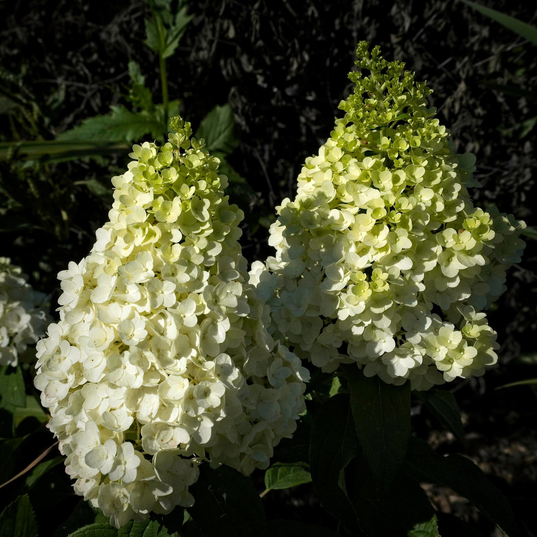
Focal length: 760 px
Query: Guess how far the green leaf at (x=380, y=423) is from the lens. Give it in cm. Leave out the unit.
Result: 40.4
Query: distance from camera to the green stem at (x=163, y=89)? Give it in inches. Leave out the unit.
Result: 25.5
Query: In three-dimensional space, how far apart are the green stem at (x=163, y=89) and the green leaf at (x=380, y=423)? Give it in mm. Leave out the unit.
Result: 368
